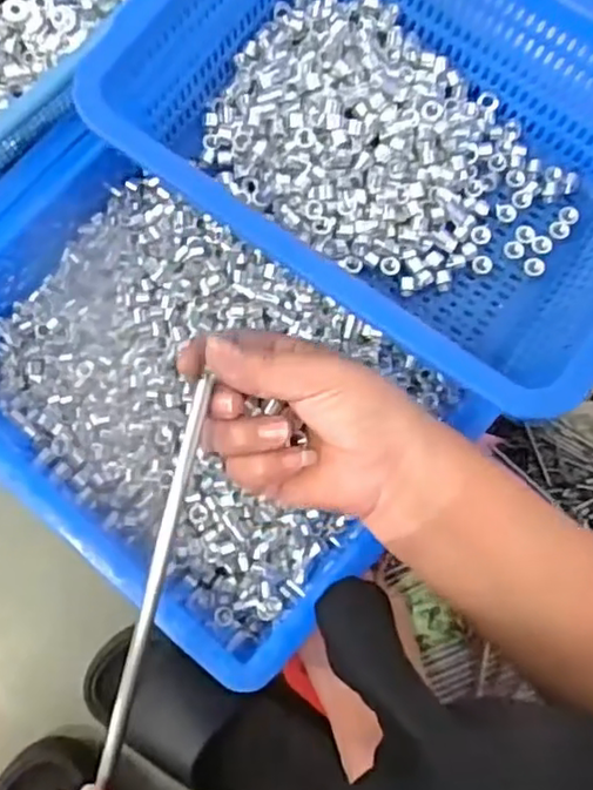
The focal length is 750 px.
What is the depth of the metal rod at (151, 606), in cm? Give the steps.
Edge pixels: (209, 373), (101, 789)
Real span ≈ 20.3 cm
Span in pixels = √((209 − 101)² + (789 − 373)²) = 430 px
Depth = focal length × real span ÷ span in pixels = 750 × 20.3 ÷ 430 = 35.4 cm
